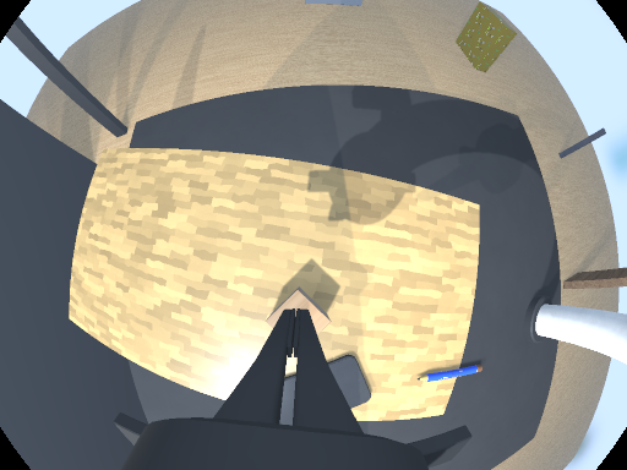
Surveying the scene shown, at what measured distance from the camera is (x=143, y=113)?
1.059 m

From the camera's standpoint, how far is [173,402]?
0.229 m

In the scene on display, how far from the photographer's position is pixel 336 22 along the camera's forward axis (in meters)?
1.246

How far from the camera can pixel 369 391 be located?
239mm

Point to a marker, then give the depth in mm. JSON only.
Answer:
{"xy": [451, 373], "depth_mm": 240}

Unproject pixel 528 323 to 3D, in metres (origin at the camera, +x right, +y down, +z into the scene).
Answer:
(0.378, 0.156, 0.253)

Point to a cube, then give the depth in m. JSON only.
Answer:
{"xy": [303, 304], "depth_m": 0.217}

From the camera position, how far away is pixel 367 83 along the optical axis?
1125mm

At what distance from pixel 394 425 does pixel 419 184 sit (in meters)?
0.354

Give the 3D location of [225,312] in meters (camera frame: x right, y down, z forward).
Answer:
(-0.108, 0.096, 0.257)

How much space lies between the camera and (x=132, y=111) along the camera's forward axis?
106.2 cm

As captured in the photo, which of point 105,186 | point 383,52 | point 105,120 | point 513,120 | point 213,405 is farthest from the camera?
point 383,52

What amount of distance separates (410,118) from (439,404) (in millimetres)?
451

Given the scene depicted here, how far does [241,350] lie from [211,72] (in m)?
1.581

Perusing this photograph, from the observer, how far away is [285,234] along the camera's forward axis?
27.5cm

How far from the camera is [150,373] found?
0.769ft

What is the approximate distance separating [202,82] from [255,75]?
0.349m

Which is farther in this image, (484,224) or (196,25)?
(196,25)

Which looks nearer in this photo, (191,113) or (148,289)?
(148,289)
